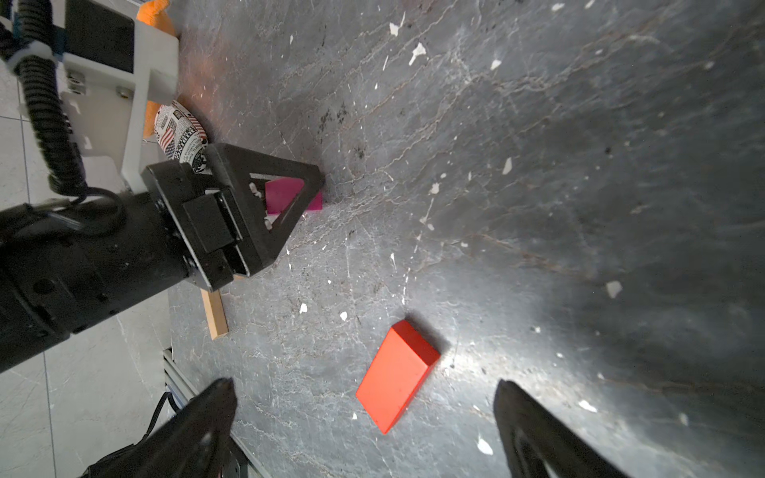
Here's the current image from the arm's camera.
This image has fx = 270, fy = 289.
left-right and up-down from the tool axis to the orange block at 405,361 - 0.020 m to the right and 0.038 m down.
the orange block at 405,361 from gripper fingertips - 0.063 m.
